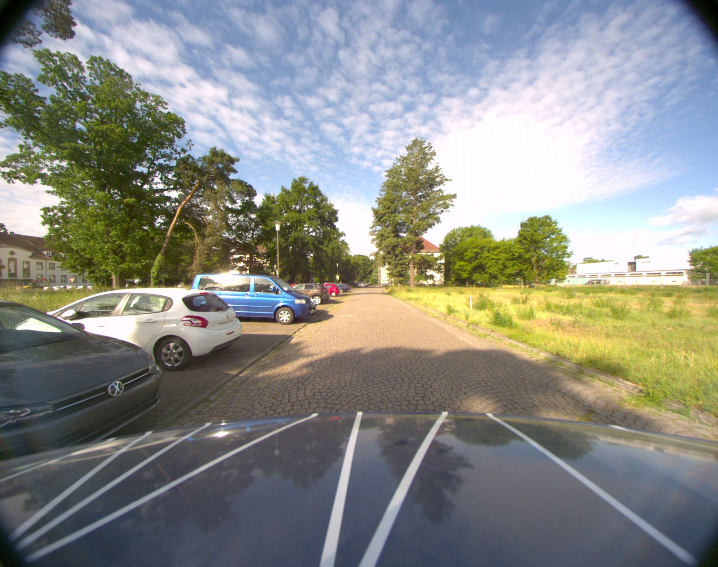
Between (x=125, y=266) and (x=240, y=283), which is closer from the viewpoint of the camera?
(x=240, y=283)

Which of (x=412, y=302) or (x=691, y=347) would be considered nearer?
(x=691, y=347)

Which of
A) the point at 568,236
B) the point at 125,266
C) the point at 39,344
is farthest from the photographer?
the point at 568,236

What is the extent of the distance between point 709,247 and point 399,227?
4140 inches

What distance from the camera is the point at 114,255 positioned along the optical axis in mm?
30629

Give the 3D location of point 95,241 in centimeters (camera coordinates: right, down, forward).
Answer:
(-3180, -544, 3024)

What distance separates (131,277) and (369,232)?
5077cm

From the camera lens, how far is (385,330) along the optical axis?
8708 millimetres

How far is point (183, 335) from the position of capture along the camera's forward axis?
442 cm

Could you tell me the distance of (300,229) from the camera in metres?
54.9

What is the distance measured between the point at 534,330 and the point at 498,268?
166 ft

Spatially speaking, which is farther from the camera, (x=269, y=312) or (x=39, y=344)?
(x=269, y=312)

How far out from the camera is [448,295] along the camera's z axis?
27351 mm

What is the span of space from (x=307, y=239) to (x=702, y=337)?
179 ft

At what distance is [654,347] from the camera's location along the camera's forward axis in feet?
18.8

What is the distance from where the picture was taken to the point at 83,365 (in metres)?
2.66

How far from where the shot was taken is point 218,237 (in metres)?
34.1

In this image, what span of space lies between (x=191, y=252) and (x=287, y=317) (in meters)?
32.1

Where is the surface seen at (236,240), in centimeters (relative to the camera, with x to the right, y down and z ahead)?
(-2117, -776, 4307)

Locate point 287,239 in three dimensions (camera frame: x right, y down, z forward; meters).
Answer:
(-18.02, -11.58, 62.06)

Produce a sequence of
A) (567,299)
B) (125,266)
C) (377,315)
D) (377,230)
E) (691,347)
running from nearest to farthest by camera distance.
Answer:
(691,347), (377,315), (567,299), (125,266), (377,230)

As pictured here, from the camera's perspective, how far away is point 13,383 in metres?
2.18

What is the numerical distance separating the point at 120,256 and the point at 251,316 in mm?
32028
